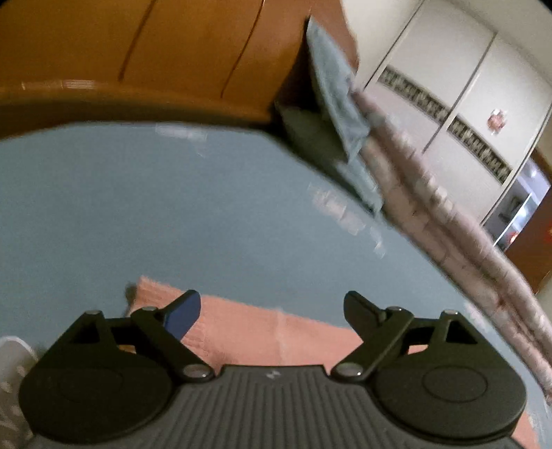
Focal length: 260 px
Input: The wooden headboard located at 135,60 closer than 6 inches to the lens? (Y/N)
Output: N.
Input: Does the spot at 90,283 lie beyond 10 inches of the camera? (Y/N)
Output: N.
Input: The white wardrobe located at 450,84 is how far from the camera (inches)? No need to be exact.
Output: 64 inches.
Input: The pillow located at 334,102: more than 15 inches from the lens or not? (Y/N)
Output: Y.
Input: Length of the straight line joining the pillow located at 334,102 and the spot at 154,145 (inches)? No need to be exact.
Output: 20 inches.
Input: Which is nearer in depth, the spot at 154,145 or the spot at 385,143?
Output: The spot at 154,145.
Input: Can you see whether the spot at 460,127 or the spot at 170,121 is farther from the camera?
Output: The spot at 460,127.
Input: Depth reading at the spot at 108,254 (inches)? No need to be exact.
Output: 7 inches.
